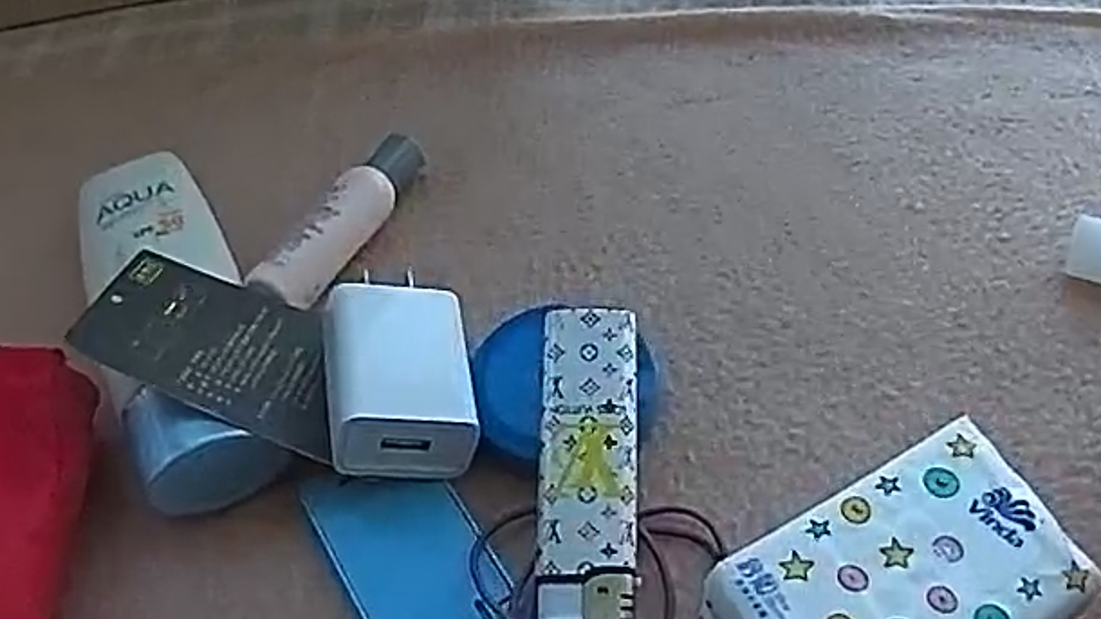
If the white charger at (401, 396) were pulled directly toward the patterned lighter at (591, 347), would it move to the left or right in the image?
right

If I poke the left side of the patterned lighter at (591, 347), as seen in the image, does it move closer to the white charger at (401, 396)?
no

